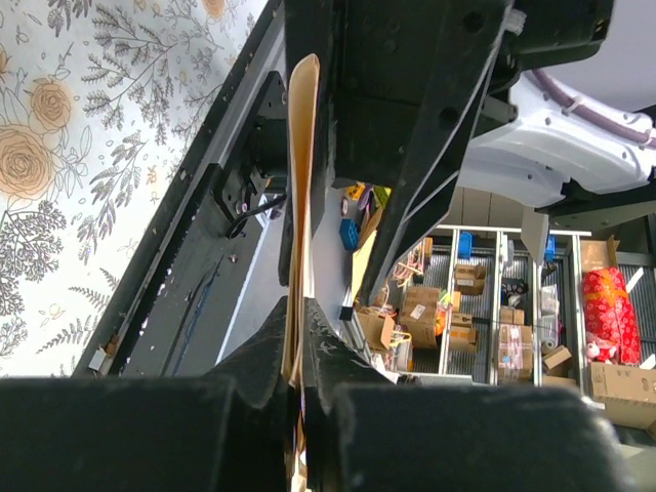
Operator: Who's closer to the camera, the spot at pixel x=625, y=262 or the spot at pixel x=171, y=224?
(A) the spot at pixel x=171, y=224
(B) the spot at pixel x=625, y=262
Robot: (A) the spot at pixel x=171, y=224
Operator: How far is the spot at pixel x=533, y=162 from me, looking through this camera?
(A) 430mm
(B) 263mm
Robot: (A) 430mm
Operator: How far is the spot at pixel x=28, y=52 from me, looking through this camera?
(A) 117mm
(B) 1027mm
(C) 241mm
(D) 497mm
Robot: (C) 241mm
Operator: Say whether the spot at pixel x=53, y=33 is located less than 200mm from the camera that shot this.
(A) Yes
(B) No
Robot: (B) No
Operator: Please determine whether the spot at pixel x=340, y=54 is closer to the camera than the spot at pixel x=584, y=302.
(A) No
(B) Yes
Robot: (B) Yes
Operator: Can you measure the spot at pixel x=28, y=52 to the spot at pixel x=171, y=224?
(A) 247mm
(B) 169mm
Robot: (B) 169mm
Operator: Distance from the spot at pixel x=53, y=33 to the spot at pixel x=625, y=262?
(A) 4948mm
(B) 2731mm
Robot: (A) 4948mm
